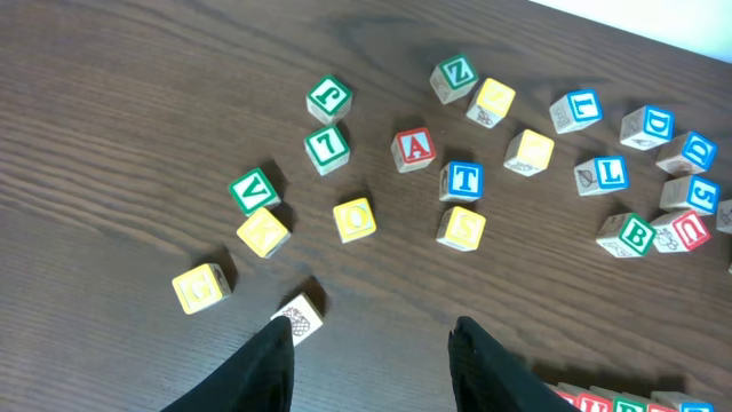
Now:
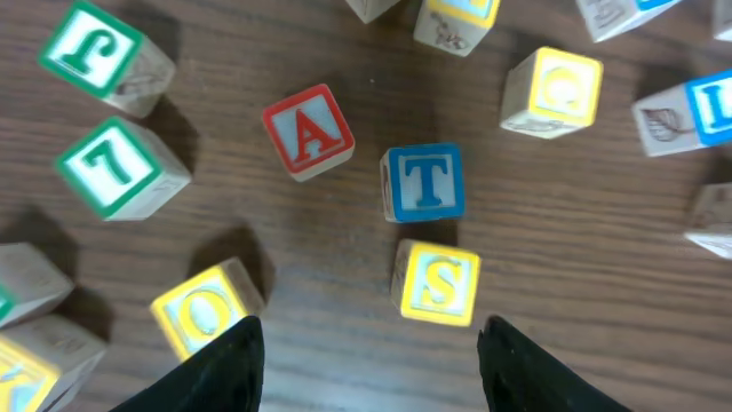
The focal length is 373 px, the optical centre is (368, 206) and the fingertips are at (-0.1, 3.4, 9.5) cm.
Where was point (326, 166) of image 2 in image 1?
[417, 165]
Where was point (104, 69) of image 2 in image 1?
[332, 103]
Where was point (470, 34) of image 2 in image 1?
[494, 118]
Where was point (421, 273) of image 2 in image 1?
[457, 220]
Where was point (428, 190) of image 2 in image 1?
[465, 183]
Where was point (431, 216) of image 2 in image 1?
[466, 195]
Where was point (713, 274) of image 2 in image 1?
[609, 264]
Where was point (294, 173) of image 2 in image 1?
[406, 163]
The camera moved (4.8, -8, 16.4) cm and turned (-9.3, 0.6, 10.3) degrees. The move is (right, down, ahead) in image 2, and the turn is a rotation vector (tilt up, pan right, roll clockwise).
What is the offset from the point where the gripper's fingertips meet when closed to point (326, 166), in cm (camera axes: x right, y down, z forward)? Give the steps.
Match in image 1: (417, 165)
Lens distortion: small
Corrected for the turn = (417, 165) rotated by (9.3, -0.6, -10.3) degrees = (401, 94)
Shift in x = 401 - 326 = 75 px
Pixels from centre = 401 - 368 = 33 px
Depth = (focal length * move right - pixels from centre * move ahead) / shift = (373 * 4.8 - 33 * 16.4) / 75 = (1790.4 - 541.2) / 75 = 1249.2 / 75 = 16.7 cm
Right of the camera = (x - centre x) * depth / focal length = (326 - 368) * 16.7 / 373 = -1.9 cm
Down from the camera = (y - centre y) * depth / focal length = (166 - 206) * 16.7 / 373 = -1.8 cm
Offset = (right, down, depth) - fingertips = (-1.9, -1.8, 16.7) - (-0.1, 3.4, 9.5) = (-1.8, -5.2, 7.2) cm
Between the fingers? no
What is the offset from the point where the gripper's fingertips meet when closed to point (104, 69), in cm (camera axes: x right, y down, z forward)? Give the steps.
Match in image 1: (332, 103)
Lens distortion: small
Corrected for the turn = (332, 103) rotated by (9.3, -0.6, -10.3) degrees = (301, 44)
Shift in x = 301 - 104 = 197 px
Pixels from centre = 301 - 368 = -67 px
Depth = (focal length * move right - pixels from centre * move ahead) / shift = (373 * 4.8 - (-67) * 16.4) / 197 = (1790.4 - (-1098.8)) / 197 = 2889.2 / 197 = 14.7 cm
Right of the camera: about -10.6 cm
Down from the camera: about -5.5 cm
Offset = (right, down, depth) - fingertips = (-10.6, -5.5, 14.7) - (-0.1, 3.4, 9.5) = (-10.5, -8.9, 5.2) cm
Between the fingers? no
